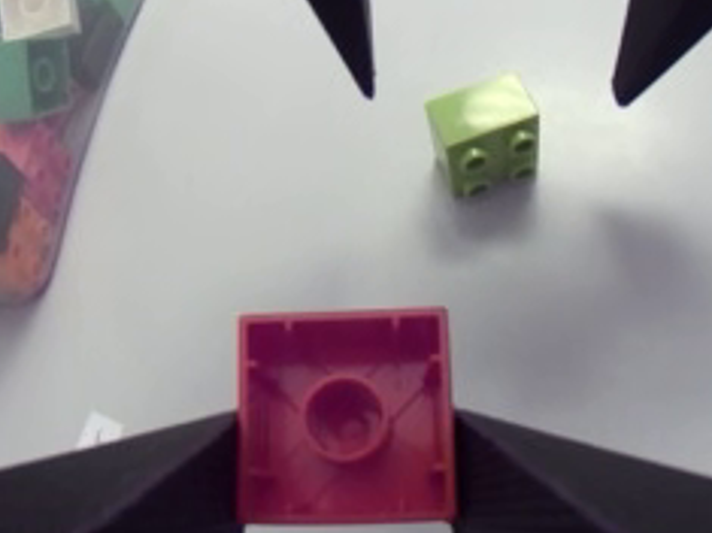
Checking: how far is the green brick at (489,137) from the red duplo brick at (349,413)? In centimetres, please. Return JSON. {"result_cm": 12.5}
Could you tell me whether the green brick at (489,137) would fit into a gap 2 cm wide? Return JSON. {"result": false}
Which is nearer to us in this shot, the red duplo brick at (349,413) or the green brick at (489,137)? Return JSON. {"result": "red duplo brick"}
